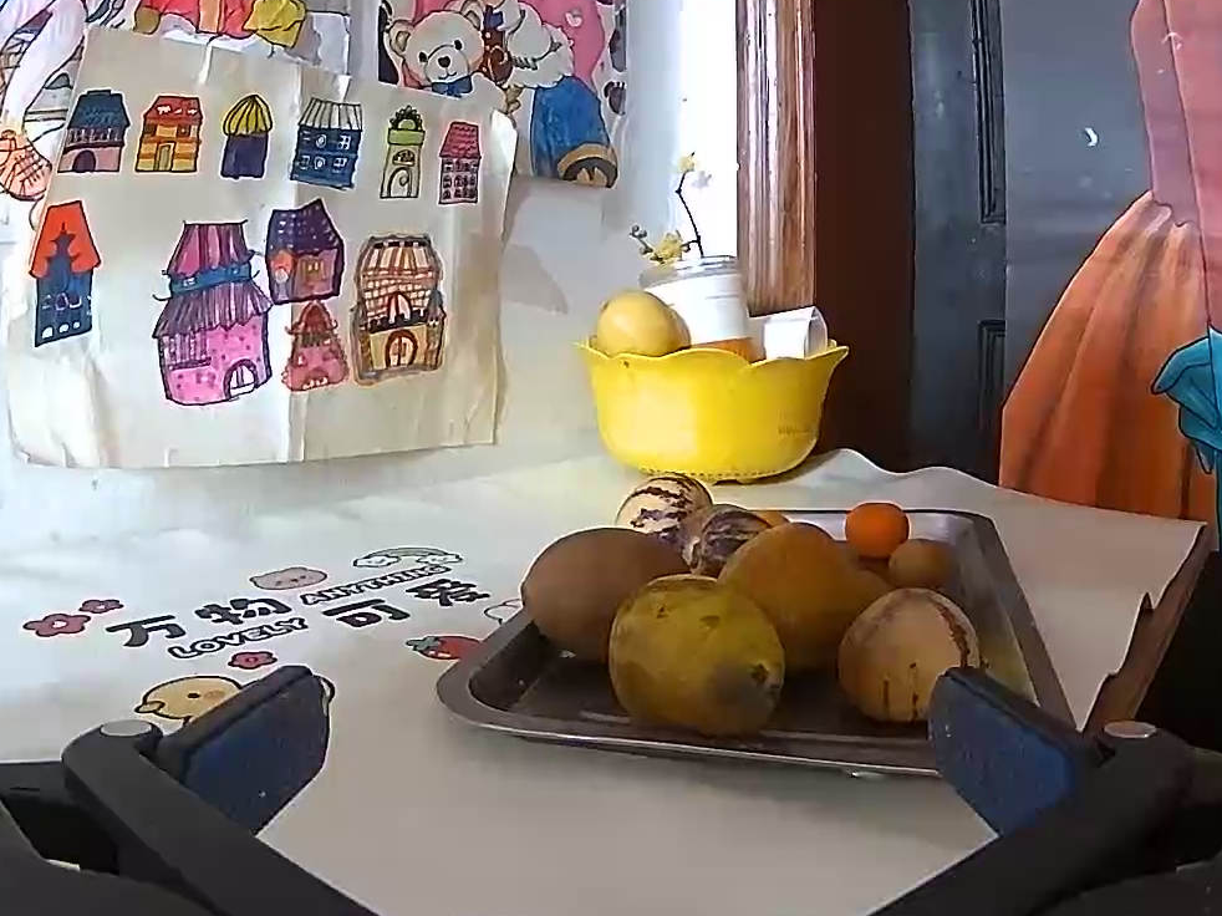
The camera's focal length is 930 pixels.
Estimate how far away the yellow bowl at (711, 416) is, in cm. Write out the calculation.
True span ≈ 16.6 cm
Opposite edges: (596, 412), (820, 414)
Span in the image = √((820 - 596)² + (414 - 412)²) = 224 px
Distance from the camera = focal length · true span / span in the image = 930 · 16.6 / 224 = 68.9 cm
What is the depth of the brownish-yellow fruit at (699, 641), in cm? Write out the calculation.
True span ≈ 4.5 cm
Opposite edges: (683, 727), (711, 580)
Span in the image = √((711 - 683)² + (727 - 580)²) = 150 px
Distance from the camera = focal length · true span / span in the image = 930 · 4.5 / 150 = 27.9 cm
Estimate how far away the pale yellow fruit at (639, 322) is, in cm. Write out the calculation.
True span ≈ 6.2 cm
Opposite edges: (597, 322), (685, 324)
Span in the image = √((685 - 597)² + (324 - 322)²) = 88 px
Distance from the camera = focal length · true span / span in the image = 930 · 6.2 / 88 = 65.5 cm
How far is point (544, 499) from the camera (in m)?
0.637
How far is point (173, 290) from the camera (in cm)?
50.5
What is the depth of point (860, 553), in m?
0.477
